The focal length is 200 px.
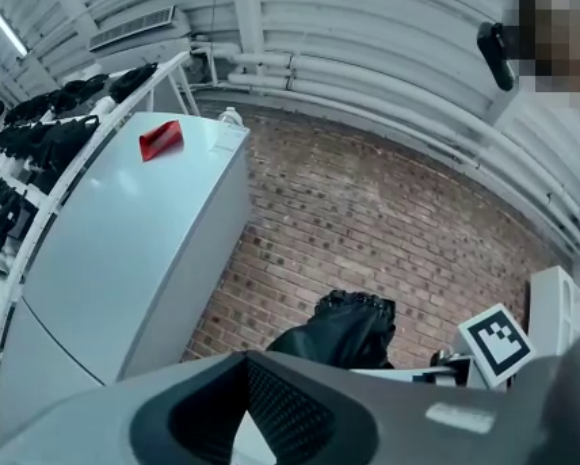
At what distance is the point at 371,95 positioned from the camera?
4.612 feet

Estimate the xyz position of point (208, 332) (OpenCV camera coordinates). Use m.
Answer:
(-0.401, 0.514, 0.905)

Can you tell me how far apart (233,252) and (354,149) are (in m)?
1.134

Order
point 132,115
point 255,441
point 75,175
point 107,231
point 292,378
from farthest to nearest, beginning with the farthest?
point 132,115, point 75,175, point 107,231, point 255,441, point 292,378

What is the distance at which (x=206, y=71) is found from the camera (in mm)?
1621

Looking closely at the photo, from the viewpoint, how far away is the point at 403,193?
136.6cm

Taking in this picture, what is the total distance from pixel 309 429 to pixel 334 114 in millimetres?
1872

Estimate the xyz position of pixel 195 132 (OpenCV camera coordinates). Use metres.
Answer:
(-0.294, -0.341, 0.599)

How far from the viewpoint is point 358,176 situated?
138.5 centimetres

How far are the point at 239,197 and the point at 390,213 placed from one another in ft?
3.159

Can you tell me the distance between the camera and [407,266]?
1.154 meters

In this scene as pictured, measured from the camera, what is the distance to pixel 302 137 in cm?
150.8

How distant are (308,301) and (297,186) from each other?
70.5cm

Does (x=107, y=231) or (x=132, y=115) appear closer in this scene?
(x=107, y=231)

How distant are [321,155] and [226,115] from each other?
2.864ft

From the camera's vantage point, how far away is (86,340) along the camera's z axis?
31.2 cm

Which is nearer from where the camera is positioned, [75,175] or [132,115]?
[75,175]

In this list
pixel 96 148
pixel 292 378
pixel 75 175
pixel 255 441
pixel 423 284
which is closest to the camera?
pixel 292 378

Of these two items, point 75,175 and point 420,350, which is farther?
point 420,350

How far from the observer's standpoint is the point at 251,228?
1168 millimetres

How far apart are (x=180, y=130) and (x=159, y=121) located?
14.1 centimetres

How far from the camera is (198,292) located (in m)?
0.723

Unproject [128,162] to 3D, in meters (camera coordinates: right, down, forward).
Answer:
(-0.524, -0.255, 0.536)
